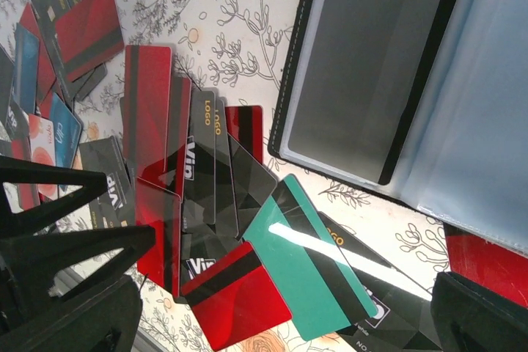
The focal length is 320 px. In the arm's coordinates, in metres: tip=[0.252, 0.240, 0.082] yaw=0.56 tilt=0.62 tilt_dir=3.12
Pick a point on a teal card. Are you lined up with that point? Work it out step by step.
Teal card: pixel (329, 302)
Spot straight below the gripper: (366, 231)
Offset right in the picture: about -0.020 m
Offset up in the picture: about -0.043 m
Picture right, in the arm's axes = (cos(yaw), sin(yaw)) = (cos(0.56), sin(0.56)) = (0.847, 0.531)
Picture up, in the arm's axes = (-sin(yaw), cos(yaw)) = (-0.531, 0.847)
Move = offset right * picture right + offset up * picture up = -0.020 * (0.847, 0.531) + (-0.043) * (-0.531, 0.847) = (0.006, -0.047) m
Goal = tip + move = (0.252, 0.240) + (0.006, -0.047) = (0.258, 0.193) m
Length of the move = sqrt(0.006^2 + (-0.047)^2) = 0.047 m
Lined up (within 0.02 m)? 0.047 >= 0.02, so no
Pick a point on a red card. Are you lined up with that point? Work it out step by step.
Red card: pixel (232, 295)
Spot straight below the gripper: (366, 231)
Offset right in the picture: about -0.091 m
Offset up in the picture: about -0.056 m
Picture right, in the arm's axes = (cos(yaw), sin(yaw)) = (cos(0.56), sin(0.56)) = (0.847, 0.531)
Picture up, in the arm's axes = (-sin(yaw), cos(yaw)) = (-0.531, 0.847)
Move = offset right * picture right + offset up * picture up = -0.091 * (0.847, 0.531) + (-0.056) * (-0.531, 0.847) = (-0.047, -0.096) m
Goal = tip + move = (0.252, 0.240) + (-0.047, -0.096) = (0.205, 0.144) m
Length of the move = sqrt((-0.047)^2 + (-0.096)^2) = 0.107 m
Lined up (within 0.02 m)? 0.107 >= 0.02, so no
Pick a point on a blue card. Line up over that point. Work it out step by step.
Blue card: pixel (27, 42)
Spot straight below the gripper: (366, 231)
Offset right in the picture: about -0.349 m
Offset up in the picture: about 0.150 m
Picture right, in the arm's axes = (cos(yaw), sin(yaw)) = (cos(0.56), sin(0.56)) = (0.847, 0.531)
Picture up, in the arm's axes = (-sin(yaw), cos(yaw)) = (-0.531, 0.847)
Move = offset right * picture right + offset up * picture up = -0.349 * (0.847, 0.531) + 0.150 * (-0.531, 0.847) = (-0.375, -0.058) m
Goal = tip + move = (0.252, 0.240) + (-0.375, -0.058) = (-0.123, 0.182) m
Length of the move = sqrt((-0.375)^2 + (-0.058)^2) = 0.379 m
Lined up before moving (within 0.02 m)? 0.379 >= 0.02, so no
